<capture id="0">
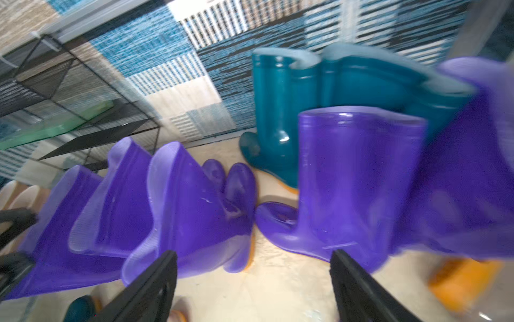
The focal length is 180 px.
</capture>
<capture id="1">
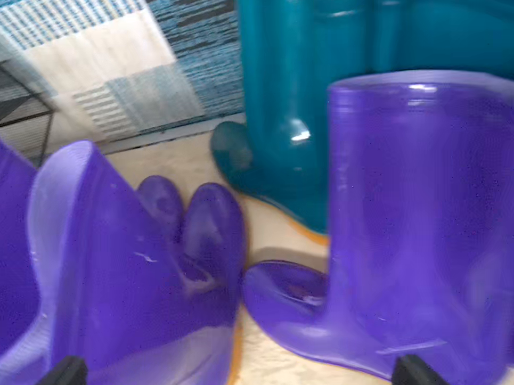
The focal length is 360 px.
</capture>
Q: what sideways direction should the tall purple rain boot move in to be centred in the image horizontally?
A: left
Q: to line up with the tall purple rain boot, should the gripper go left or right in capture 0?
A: right
